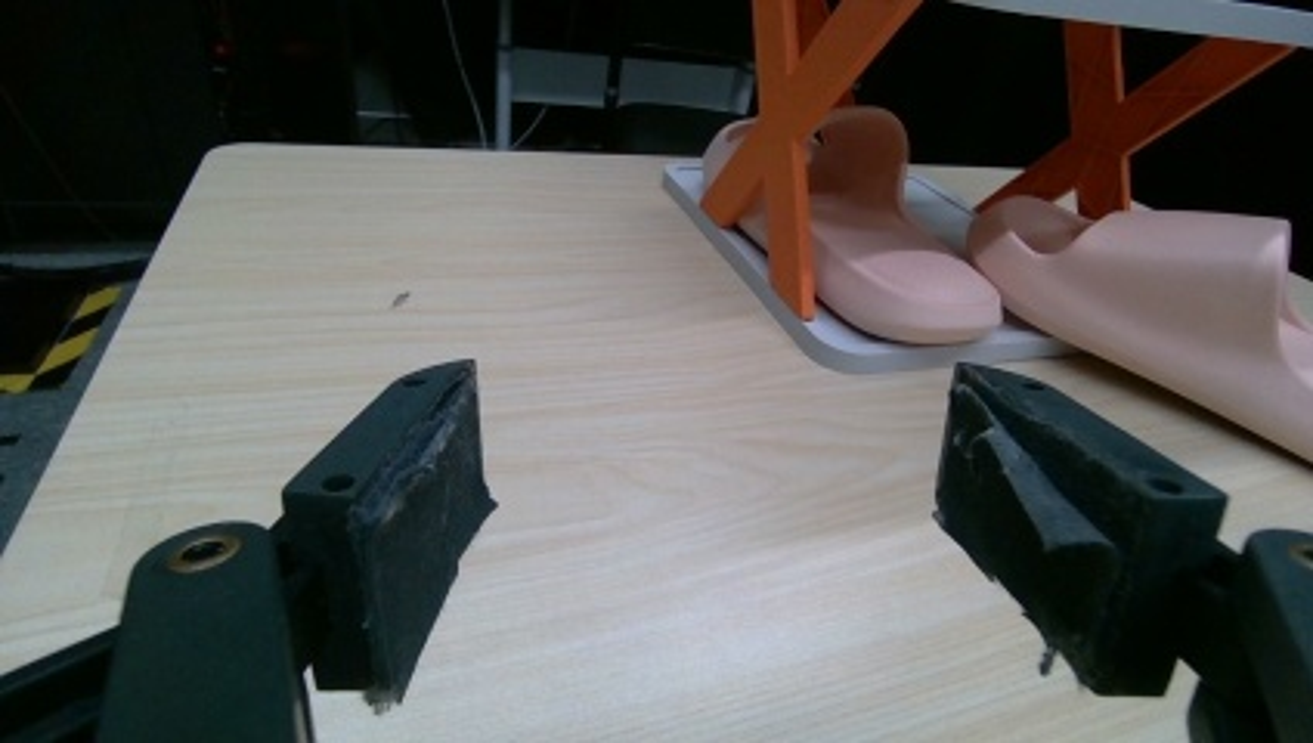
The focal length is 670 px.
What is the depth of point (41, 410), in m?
1.01
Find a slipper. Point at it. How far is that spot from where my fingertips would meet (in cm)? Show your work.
Where the fingertips would meet: pixel (713, 416), depth ~ 11.4 cm
Slipper: pixel (1150, 286), depth ~ 31.6 cm
Forward = object depth - fingertip depth = 31.6 - 11.4 = 20.2 cm
Right of the fingertips ~ 22.5 cm
Down from the fingertips ~ -4.8 cm
Distance = sqrt(forward**2 + right**2 + down**2) = sqrt(20.2**2 + 22.5**2 + (-4.8)**2) = 30.6 cm
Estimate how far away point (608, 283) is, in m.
0.37
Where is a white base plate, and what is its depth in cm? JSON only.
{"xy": [831, 342], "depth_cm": 32.7}
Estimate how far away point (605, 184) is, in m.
0.49
